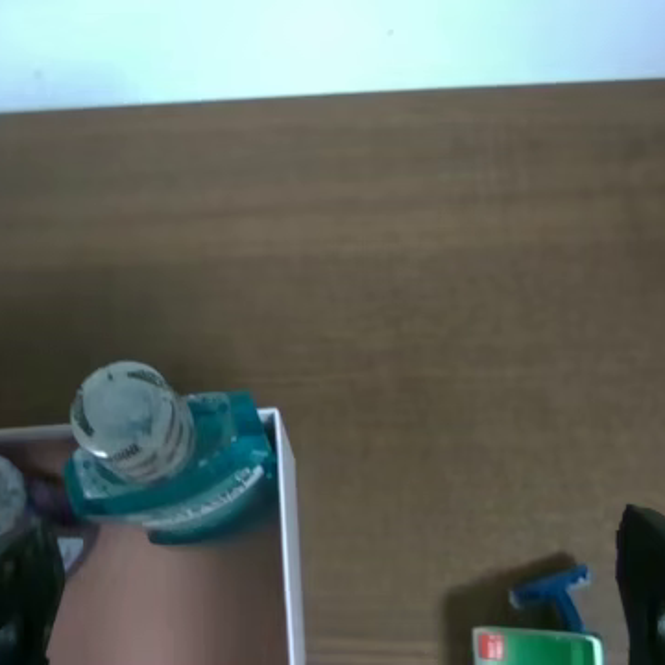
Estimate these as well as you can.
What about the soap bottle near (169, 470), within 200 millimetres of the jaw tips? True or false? True
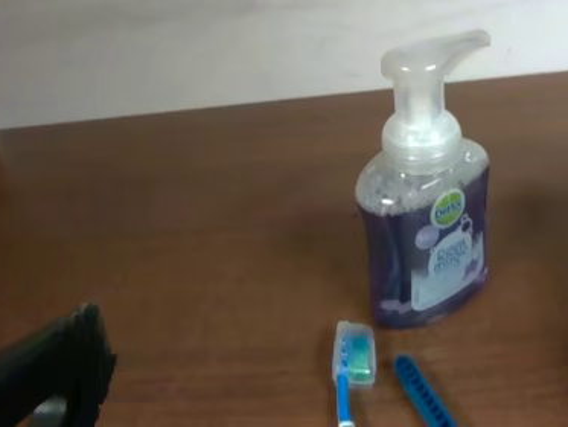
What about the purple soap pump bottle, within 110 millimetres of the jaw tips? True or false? False
